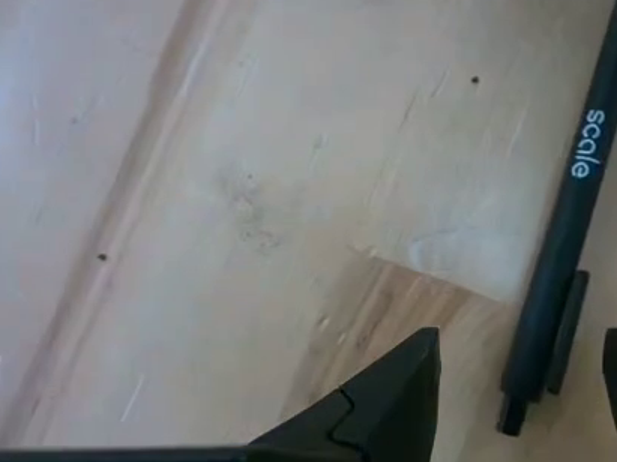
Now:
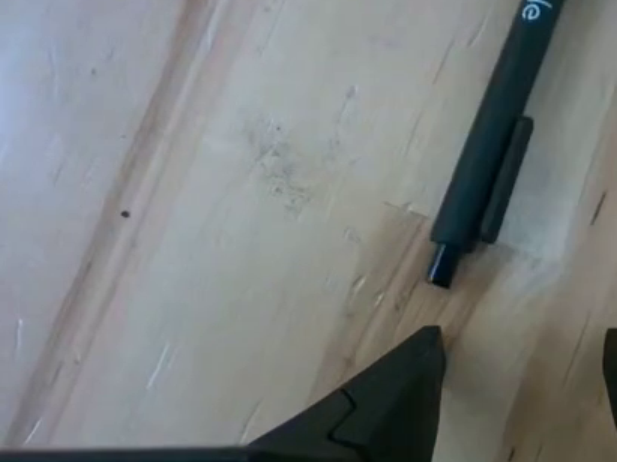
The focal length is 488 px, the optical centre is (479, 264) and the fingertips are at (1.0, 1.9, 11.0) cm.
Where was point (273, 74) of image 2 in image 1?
[246, 125]
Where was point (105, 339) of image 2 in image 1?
[82, 374]
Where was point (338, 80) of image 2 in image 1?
[305, 131]
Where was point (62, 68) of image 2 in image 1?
[43, 116]
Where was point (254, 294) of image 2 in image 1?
[225, 332]
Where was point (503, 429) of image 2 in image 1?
[457, 460]
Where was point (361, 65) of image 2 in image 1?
[328, 117]
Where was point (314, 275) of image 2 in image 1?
[282, 314]
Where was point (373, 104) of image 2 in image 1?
[339, 154]
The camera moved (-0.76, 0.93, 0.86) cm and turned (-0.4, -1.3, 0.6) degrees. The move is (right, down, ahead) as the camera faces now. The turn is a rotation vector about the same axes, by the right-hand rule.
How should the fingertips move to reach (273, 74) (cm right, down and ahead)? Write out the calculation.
Match in image 1: (246, 125)
Lens distortion: small
With the camera's turn undone = (246, 125) rotated by (0.4, 1.3, -0.6) degrees = (258, 125)
Parallax in y = 125 - 74 = 51 px
Pixels from centre = 125 - 264 = -139 px
Depth = (focal length × move down - pixels from centre × move ahead) / parallax = (488 × 0.93 - (-139) × 0.86) / 51 = (453.84 - (-119.54)) / 51 = 573.38 / 51 = 11.2 cm
Right of the camera = (x - centre x) × depth / focal length = (273 - 479) × 11.2 / 488 = -4.7 cm
Down from the camera = (y - centre y) × depth / focal length = (74 - 264) × 11.2 / 488 = -4.4 cm
Offset = (right, down, depth) - fingertips = (-4.7, -4.4, 11.2) - (1.0, 1.9, 11.0) = (-5.7, -6.3, 0.2) cm
Is that point where the fingertips would close? no
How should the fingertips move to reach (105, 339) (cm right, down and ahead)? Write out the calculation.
Match in image 1: (82, 374)
Lens distortion: small
With the camera's turn undone = (82, 374) rotated by (0.4, 1.3, -0.6) degrees = (102, 373)
Parallax in y = 373 - 339 = 34 px
Pixels from centre = 373 - 264 = 109 px
Depth = (focal length × move down - pixels from centre × move ahead) / parallax = (488 × 0.93 - 109 × 0.86) / 34 = (453.84 - 93.74) / 34 = 360.1 / 34 = 10.6 cm
Right of the camera = (x - centre x) × depth / focal length = (105 - 479) × 10.6 / 488 = -8.1 cm
Down from the camera = (y - centre y) × depth / focal length = (339 - 264) × 10.6 / 488 = 1.6 cm
Offset = (right, down, depth) - fingertips = (-8.1, 1.6, 10.6) - (1.0, 1.9, 11.0) = (-9.1, -0.3, -0.4) cm
Is that point where the fingertips would close? no
